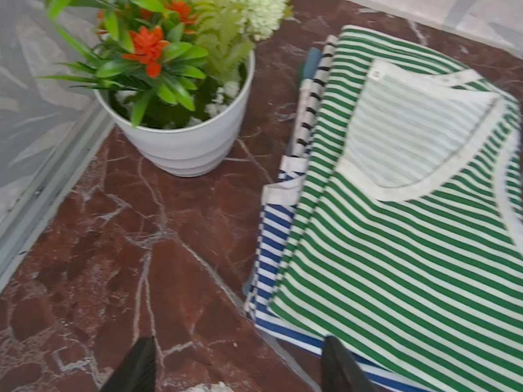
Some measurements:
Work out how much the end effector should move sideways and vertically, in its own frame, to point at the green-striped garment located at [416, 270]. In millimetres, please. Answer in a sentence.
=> The alignment correction needed for the green-striped garment located at [416, 270] in the end effector's frame is 140 millimetres right and 98 millimetres down.
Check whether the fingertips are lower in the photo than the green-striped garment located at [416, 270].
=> Yes.
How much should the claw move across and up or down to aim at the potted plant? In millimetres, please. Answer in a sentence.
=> The in-plane displacement between the gripper axis and the potted plant amounts to 48 millimetres left and 41 millimetres up.
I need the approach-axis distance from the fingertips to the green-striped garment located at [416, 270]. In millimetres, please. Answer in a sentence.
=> Depth-wise, along the approach, the green-striped garment lies in front of the fingers by 137 millimetres.
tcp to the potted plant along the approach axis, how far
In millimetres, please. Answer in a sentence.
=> Along the gripper's pointing direction, the potted plant lies ahead of the fingertips by 172 millimetres.
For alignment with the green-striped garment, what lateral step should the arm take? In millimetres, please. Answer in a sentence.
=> I need to move sideways to line up with the green-striped garment, and the move is 140 millimetres right.
